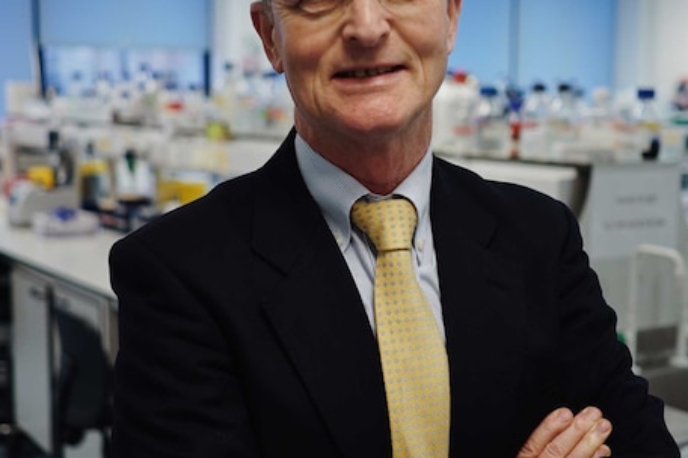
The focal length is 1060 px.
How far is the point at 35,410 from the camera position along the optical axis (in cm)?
403

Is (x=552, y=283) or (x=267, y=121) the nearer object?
(x=552, y=283)

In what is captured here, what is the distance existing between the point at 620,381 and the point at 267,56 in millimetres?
547

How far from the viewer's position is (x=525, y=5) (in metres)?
10.6

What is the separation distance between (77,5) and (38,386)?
503 centimetres

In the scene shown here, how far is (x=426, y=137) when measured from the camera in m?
1.14

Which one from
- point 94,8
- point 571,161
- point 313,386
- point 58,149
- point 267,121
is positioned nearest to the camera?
point 313,386

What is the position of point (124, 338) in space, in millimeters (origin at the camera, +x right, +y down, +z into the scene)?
(-219, 110, 1064)

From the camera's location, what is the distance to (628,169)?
229 centimetres

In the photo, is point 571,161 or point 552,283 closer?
point 552,283

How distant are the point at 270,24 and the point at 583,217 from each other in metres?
1.37

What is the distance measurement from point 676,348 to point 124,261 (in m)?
1.70

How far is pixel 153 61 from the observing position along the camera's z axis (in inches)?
343

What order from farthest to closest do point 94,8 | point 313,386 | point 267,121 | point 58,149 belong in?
point 94,8, point 58,149, point 267,121, point 313,386

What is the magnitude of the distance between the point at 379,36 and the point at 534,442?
1.52 feet

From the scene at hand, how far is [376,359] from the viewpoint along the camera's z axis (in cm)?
103

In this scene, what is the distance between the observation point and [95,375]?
303cm

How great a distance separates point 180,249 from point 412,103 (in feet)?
0.88

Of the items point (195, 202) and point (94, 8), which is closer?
point (195, 202)

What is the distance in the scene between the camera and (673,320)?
96.5 inches

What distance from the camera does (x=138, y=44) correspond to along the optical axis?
8.56 m

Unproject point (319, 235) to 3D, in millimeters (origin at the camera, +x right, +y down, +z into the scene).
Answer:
(-25, 7, 1075)

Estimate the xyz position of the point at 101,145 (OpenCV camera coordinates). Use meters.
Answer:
(-1.07, -0.37, 4.71)
